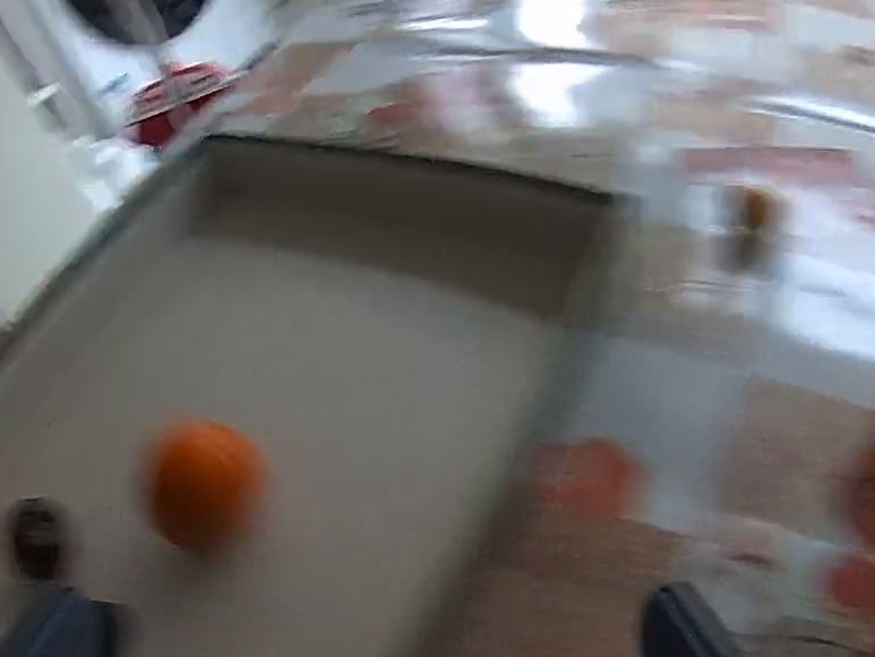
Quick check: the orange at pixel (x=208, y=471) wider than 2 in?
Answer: nope
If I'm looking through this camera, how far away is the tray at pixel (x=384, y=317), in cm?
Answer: 25.7 cm
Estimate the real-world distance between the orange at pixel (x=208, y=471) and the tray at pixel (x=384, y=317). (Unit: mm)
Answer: 95 mm
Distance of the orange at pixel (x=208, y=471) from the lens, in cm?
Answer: 19.6 cm
